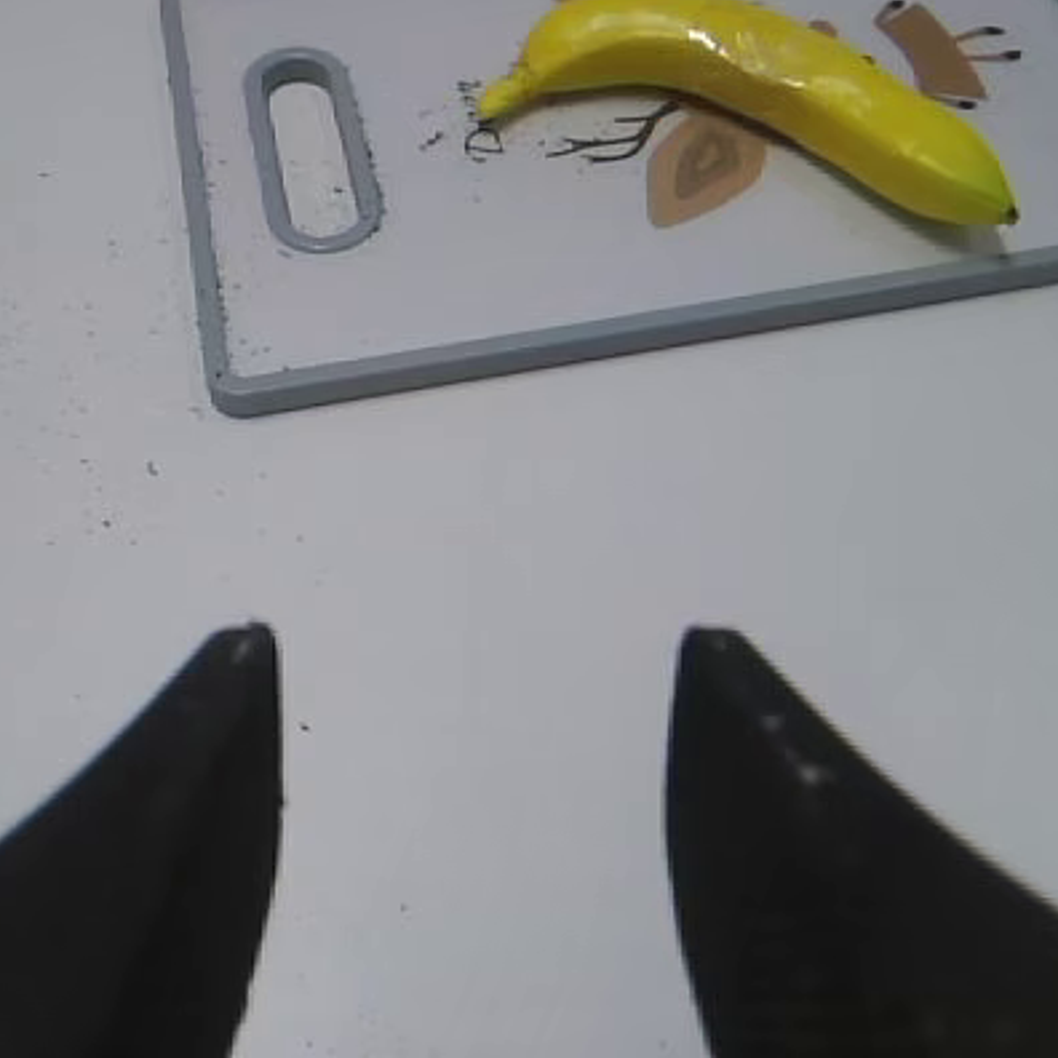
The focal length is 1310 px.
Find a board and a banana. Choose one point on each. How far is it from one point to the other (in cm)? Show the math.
Board: at (618, 223), depth ≈ 45.7 cm
Banana: at (720, 49), depth ≈ 46.3 cm
Gap across the image ≈ 7.2 cm
Depth gap = 46.3 − 45.7 = 0.6 cm
Total distance = √(gap across the image² + depth gap²) = √(7.2² + 0.6²) = 7.2 cm
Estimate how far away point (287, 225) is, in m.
0.460
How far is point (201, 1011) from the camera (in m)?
0.092
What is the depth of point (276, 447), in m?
0.408
